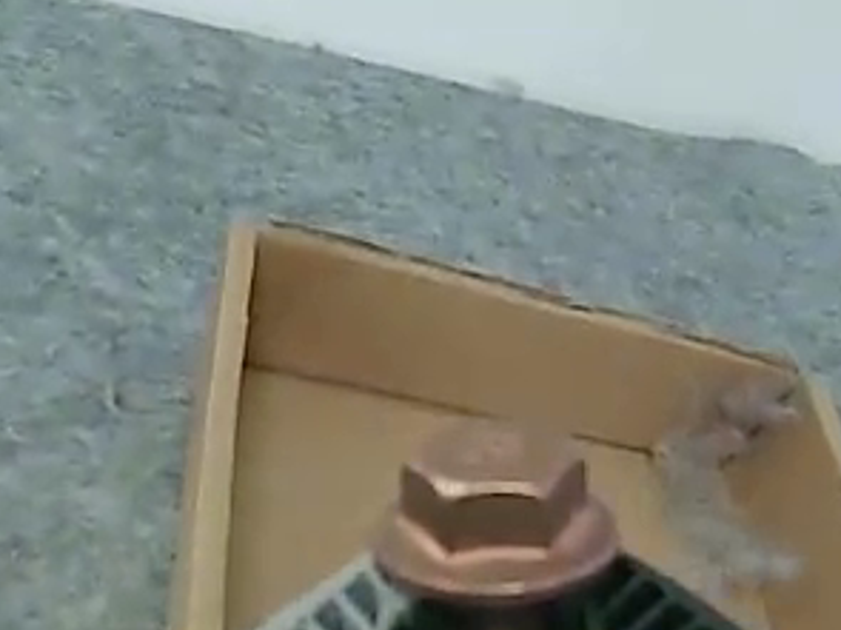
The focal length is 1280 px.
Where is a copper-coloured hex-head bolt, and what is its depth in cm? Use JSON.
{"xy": [497, 520], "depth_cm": 10.7}
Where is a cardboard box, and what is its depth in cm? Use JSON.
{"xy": [346, 349], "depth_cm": 30.9}
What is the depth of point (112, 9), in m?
0.408
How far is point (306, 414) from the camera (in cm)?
30.3
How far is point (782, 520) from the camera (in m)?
0.329
